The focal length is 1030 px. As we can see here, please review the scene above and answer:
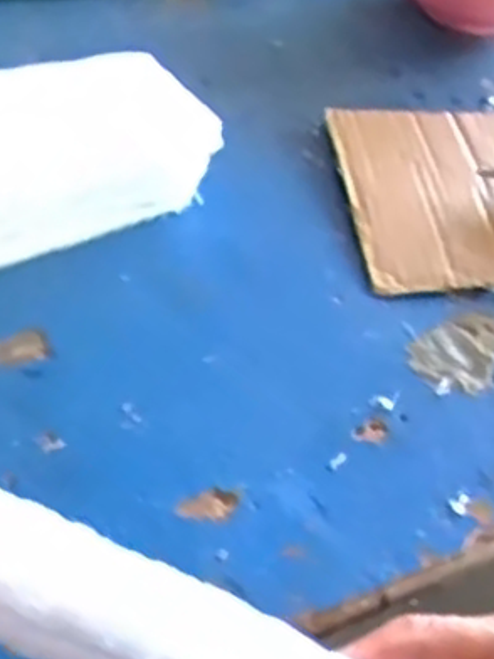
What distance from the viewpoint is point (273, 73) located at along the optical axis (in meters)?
0.668

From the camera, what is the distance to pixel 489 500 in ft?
1.460

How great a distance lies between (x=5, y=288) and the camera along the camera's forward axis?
0.505 meters

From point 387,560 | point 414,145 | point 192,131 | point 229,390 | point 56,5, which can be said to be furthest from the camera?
point 56,5

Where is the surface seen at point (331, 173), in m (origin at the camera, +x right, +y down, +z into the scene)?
(0.048, -0.089, 0.585)

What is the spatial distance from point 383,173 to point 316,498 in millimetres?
218

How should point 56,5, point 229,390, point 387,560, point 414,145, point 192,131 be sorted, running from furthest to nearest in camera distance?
point 56,5 → point 414,145 → point 192,131 → point 229,390 → point 387,560

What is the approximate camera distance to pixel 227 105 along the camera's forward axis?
0.628 m

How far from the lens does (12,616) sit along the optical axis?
0.245 meters

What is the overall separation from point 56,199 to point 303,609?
0.242 m

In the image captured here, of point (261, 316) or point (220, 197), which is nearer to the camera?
point (261, 316)

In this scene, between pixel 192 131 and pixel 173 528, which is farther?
pixel 192 131

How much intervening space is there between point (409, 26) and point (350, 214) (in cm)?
21.5

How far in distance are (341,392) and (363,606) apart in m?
0.107

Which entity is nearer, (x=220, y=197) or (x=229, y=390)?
(x=229, y=390)

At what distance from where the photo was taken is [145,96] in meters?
0.537

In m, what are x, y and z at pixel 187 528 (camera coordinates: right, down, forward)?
(-0.024, 0.081, 0.424)

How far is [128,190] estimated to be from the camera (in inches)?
21.10

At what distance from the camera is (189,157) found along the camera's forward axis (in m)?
0.541

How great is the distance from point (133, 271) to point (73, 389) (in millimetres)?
83

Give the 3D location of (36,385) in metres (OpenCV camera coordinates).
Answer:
(-0.095, 0.025, 0.466)

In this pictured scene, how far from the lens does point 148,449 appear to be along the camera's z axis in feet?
1.466

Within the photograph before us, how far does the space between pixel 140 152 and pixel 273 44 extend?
0.648 ft
